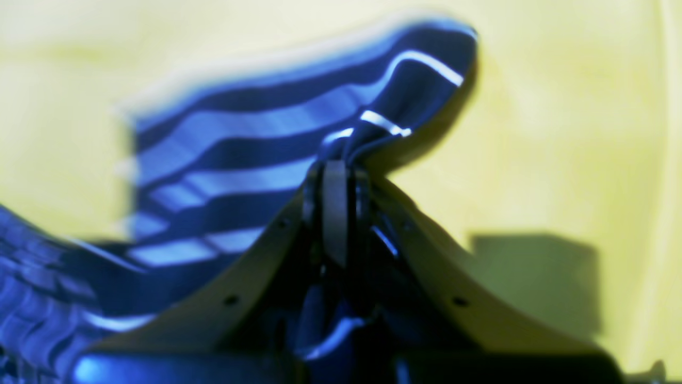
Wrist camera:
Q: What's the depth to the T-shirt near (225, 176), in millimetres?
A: 145 mm.
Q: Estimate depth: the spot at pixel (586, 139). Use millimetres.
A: 115 mm.
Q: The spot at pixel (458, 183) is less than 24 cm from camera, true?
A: Yes.
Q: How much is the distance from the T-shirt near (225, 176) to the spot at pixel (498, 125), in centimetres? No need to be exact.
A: 13 cm.
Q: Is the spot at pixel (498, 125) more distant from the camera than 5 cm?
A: Yes.
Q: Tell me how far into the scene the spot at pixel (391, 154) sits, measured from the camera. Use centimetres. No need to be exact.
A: 12 cm.
